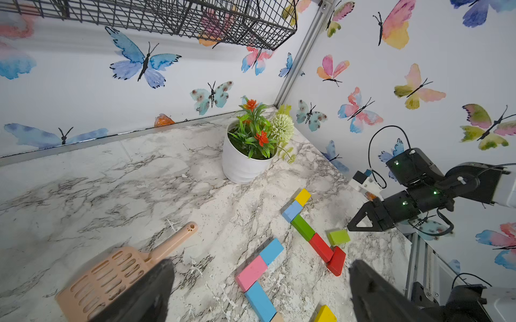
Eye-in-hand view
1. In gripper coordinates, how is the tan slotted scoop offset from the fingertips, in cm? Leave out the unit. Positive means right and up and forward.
-21.3, -16.3, +10.0
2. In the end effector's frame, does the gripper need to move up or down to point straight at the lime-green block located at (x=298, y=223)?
down
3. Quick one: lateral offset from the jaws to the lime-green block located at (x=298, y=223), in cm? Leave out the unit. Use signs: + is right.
+9.6
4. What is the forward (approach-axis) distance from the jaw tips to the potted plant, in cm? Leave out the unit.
29.3
